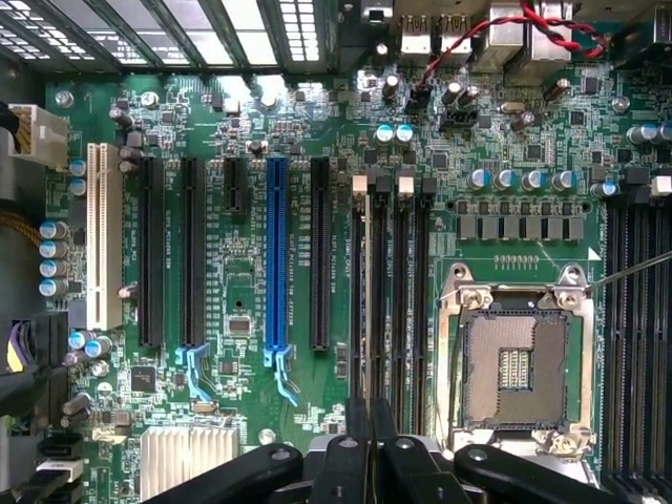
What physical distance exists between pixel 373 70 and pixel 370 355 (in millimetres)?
137

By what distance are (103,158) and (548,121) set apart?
0.693 ft

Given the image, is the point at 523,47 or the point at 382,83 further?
the point at 382,83

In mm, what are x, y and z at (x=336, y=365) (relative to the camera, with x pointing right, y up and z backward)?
(1, -53, -202)

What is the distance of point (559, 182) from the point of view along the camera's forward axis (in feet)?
0.638

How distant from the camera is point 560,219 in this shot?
194 mm

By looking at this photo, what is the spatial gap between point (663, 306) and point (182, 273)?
23.5 centimetres

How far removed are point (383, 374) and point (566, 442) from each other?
0.310 ft

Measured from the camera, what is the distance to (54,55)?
18.4 cm

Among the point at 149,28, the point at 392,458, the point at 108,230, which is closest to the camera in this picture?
the point at 392,458

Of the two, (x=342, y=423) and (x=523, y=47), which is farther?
(x=342, y=423)

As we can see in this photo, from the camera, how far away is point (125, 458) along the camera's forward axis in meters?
0.204

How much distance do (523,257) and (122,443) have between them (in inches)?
8.59

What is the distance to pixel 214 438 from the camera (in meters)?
0.198

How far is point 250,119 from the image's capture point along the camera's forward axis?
0.662 feet

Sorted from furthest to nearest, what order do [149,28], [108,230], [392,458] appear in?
[108,230], [149,28], [392,458]

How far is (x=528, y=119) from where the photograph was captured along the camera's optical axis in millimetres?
187

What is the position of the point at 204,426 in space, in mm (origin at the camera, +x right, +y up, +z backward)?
(-64, -84, -202)

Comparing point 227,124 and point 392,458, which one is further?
point 227,124

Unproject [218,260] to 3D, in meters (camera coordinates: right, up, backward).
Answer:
(-0.057, -0.002, -0.202)

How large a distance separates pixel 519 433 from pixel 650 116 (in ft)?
0.551

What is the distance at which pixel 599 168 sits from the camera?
0.650 ft

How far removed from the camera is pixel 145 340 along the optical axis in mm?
195
